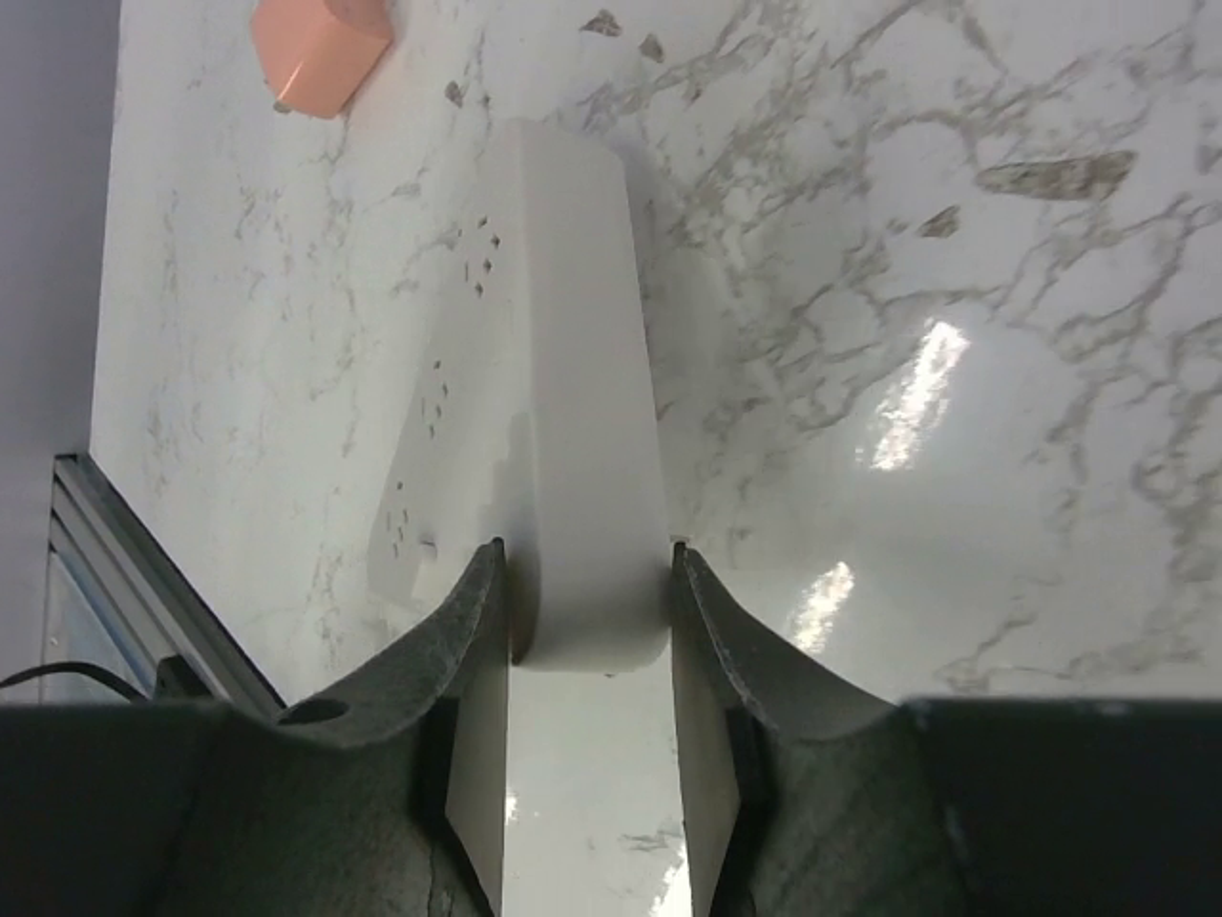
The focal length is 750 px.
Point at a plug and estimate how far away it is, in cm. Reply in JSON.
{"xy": [321, 46], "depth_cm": 25.0}
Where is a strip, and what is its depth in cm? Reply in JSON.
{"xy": [575, 365], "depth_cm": 15.2}
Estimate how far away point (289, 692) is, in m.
0.351
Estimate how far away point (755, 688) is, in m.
0.079
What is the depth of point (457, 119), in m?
0.245
